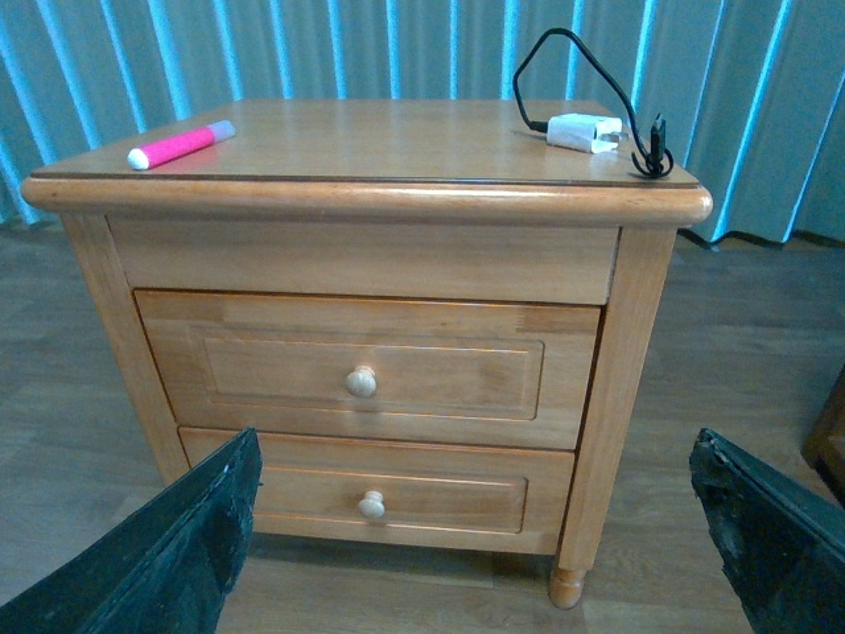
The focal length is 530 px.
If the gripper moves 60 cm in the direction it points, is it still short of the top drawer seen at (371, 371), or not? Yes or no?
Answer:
No.
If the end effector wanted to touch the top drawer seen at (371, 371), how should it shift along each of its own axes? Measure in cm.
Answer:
left: 5.2, down: 18.1 and forward: 27.8
